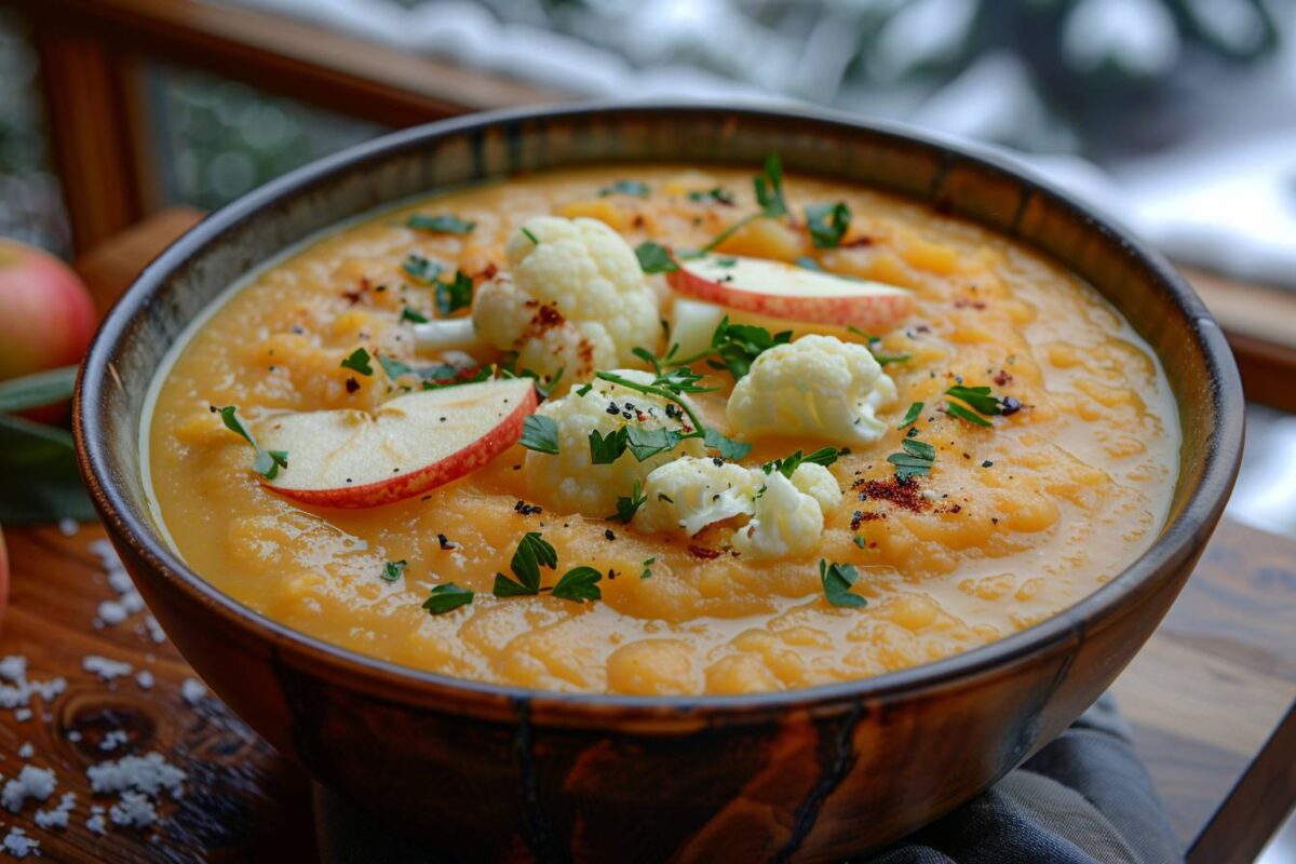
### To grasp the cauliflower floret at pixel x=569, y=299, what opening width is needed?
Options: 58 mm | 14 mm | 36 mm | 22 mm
36 mm

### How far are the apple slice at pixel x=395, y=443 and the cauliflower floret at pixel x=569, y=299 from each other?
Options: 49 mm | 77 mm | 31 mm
49 mm

